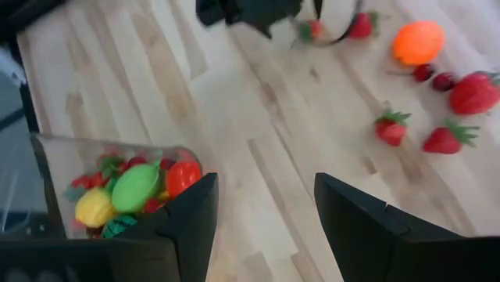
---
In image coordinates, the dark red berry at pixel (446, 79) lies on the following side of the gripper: right.
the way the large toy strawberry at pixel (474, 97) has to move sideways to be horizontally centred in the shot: left.
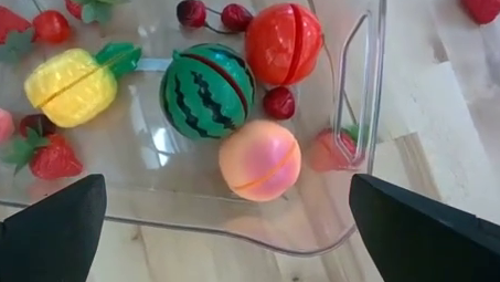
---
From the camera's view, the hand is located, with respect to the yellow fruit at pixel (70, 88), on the right.
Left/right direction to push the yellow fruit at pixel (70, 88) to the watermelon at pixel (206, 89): right.
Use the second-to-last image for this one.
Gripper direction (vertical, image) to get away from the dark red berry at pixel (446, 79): down.
